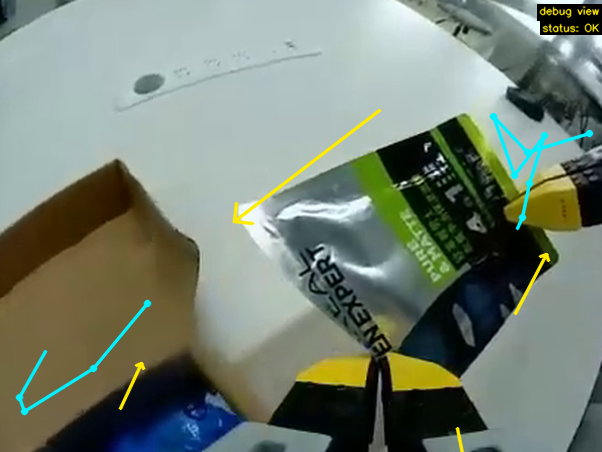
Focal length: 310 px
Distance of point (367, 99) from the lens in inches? 14.3 inches.
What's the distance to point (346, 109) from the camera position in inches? Around 13.5 inches.
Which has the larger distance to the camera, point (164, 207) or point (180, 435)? Point (164, 207), I'd say.
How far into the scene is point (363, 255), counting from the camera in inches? 5.2 inches, roughly.
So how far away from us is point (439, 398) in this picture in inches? Approximately 2.7 inches.
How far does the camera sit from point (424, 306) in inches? It's roughly 5.2 inches from the lens.
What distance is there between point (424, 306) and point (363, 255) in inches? They're about 1.5 inches apart.
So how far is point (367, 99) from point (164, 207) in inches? Just about 10.7 inches.
